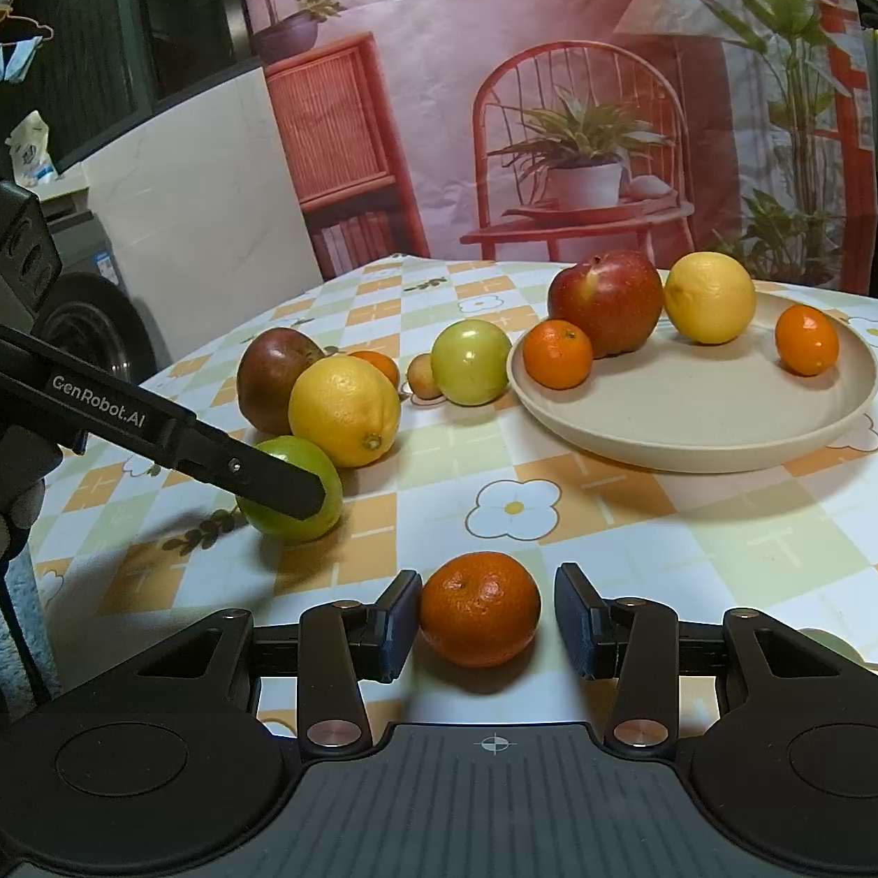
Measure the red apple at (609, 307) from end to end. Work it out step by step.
True size ≈ 5.6 cm
Endpoints: (587, 259), (629, 351)
Size in the image = sqrt((629 - 587)^2 + (351 - 259)^2) = 101 px
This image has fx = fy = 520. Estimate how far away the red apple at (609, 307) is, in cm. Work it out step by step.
Distance = focal length * true size / size in the image = 520 * 5.6 / 101 = 28.8 cm
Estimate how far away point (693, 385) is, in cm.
25.6
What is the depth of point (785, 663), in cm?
7.3
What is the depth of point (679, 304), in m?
0.272
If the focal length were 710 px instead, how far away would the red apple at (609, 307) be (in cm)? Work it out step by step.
Distance = focal length * true size / size in the image = 710 * 5.6 / 101 = 39.4 cm
